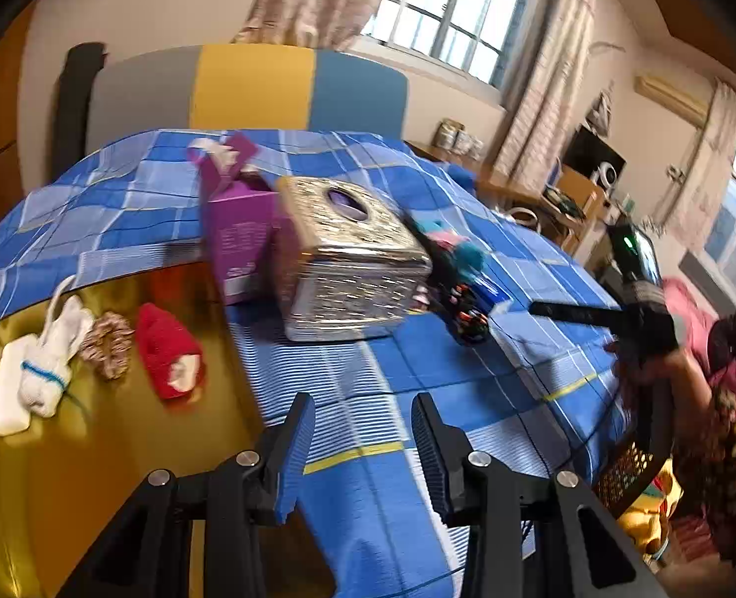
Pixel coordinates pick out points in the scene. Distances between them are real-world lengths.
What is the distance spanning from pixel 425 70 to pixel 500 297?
4.692 ft

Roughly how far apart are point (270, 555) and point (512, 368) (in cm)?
31.2

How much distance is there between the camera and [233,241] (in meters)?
0.249

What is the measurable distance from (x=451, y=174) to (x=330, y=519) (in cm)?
115.0

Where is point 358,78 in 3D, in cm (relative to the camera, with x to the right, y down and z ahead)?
(-3.1, -79.1, 88.1)

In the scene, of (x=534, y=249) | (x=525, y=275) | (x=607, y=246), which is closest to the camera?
(x=525, y=275)

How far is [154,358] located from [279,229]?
155mm

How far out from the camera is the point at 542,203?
1639mm

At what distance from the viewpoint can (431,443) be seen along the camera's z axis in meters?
0.080

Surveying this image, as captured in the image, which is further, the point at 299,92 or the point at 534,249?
the point at 299,92

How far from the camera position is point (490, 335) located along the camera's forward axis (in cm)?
36.5

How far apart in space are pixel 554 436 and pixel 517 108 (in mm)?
1913

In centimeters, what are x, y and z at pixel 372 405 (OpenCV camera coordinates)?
(0.4, 8.7, 23.8)

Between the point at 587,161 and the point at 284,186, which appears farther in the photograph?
the point at 587,161

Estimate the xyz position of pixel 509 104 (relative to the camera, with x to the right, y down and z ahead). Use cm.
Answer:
(88.2, -123.4, 147.8)

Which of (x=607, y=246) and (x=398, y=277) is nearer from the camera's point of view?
(x=398, y=277)

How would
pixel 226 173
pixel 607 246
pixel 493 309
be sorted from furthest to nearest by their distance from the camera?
pixel 607 246, pixel 493 309, pixel 226 173

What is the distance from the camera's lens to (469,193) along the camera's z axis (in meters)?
1.045

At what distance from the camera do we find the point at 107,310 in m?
0.220

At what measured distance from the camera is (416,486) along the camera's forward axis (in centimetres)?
19.2

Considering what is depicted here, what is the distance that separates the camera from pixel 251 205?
23.8 cm

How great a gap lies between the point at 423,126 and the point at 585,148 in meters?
1.640

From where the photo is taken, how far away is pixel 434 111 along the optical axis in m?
1.349
